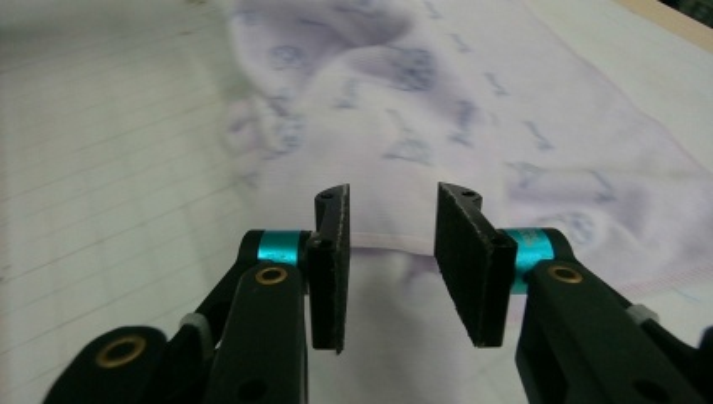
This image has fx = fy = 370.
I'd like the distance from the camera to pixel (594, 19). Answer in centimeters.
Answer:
30.9 cm or so.
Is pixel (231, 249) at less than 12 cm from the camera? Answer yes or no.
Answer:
no
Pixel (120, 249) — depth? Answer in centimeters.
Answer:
Its depth is about 19.5 cm.
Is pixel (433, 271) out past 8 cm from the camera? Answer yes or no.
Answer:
yes
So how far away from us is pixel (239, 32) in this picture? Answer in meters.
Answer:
Roughly 0.300 m from the viewpoint.
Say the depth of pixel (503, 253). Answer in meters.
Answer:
The camera is 0.074 m from pixel (503, 253).
